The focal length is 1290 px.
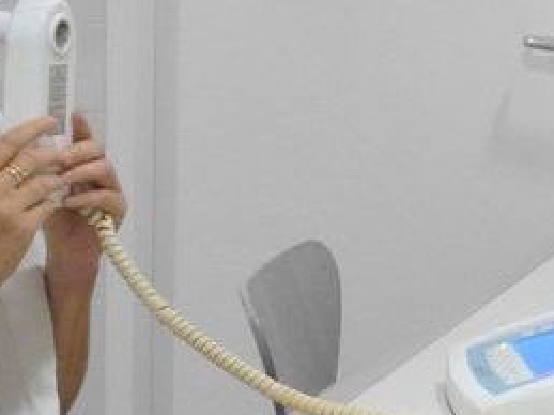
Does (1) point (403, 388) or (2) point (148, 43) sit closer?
(1) point (403, 388)

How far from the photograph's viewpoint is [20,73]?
1.25 metres

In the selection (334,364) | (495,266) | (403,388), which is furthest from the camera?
(495,266)

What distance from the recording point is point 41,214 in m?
1.20

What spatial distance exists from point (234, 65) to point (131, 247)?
1.41ft

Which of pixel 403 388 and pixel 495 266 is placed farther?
pixel 495 266

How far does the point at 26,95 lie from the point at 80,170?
0.30ft

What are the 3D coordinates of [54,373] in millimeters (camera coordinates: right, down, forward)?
(-246, 183, 1419)

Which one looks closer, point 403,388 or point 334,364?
point 403,388

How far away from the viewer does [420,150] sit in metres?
2.46

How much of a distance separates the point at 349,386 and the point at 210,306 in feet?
4.79

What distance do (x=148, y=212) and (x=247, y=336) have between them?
1.08 ft

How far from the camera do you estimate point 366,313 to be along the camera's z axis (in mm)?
2546

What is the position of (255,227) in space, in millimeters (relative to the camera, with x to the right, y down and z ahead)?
(-44, 41, 2625)

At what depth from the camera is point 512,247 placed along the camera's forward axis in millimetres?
2409

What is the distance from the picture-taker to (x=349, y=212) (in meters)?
2.53

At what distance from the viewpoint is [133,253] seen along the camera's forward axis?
2669 mm

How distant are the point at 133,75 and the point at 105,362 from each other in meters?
0.60

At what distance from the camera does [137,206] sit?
266 cm

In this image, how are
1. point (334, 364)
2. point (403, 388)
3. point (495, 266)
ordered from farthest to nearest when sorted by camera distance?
1. point (495, 266)
2. point (334, 364)
3. point (403, 388)

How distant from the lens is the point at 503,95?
237 centimetres

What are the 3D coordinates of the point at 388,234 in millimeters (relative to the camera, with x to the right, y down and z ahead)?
(215, 52, 2506)

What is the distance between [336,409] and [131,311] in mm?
1555
